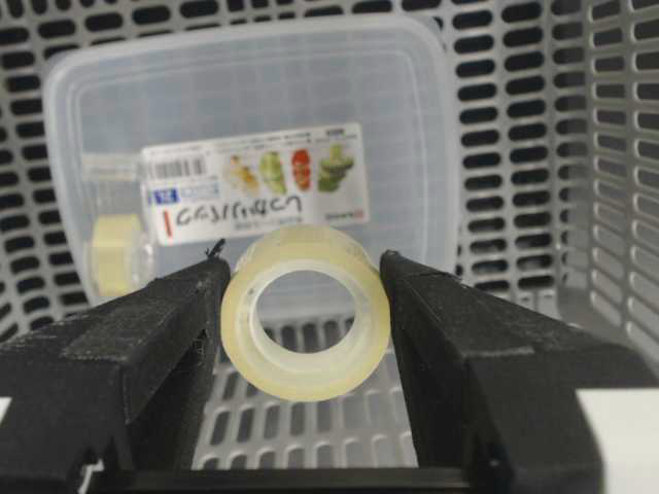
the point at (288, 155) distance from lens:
34.3 cm
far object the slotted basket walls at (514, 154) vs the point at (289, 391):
the slotted basket walls at (514, 154)
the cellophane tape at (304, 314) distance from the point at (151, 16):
18.7 cm
